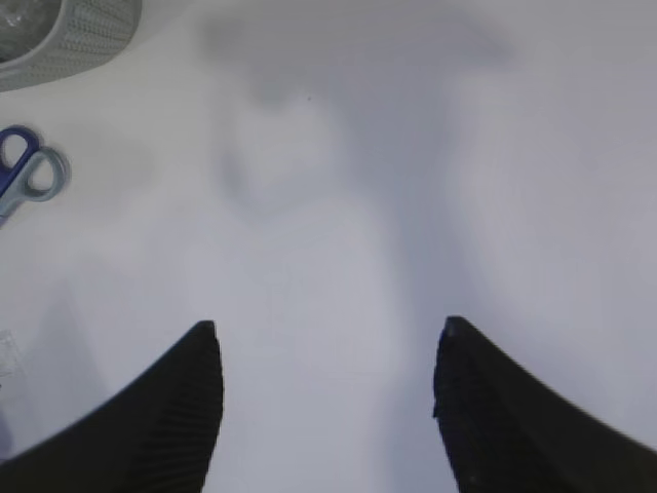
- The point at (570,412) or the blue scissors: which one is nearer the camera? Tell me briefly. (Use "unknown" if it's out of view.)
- Should be the point at (570,412).
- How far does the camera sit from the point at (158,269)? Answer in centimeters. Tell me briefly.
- About 33.6 cm.
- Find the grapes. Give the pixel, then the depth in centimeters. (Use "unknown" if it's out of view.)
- unknown
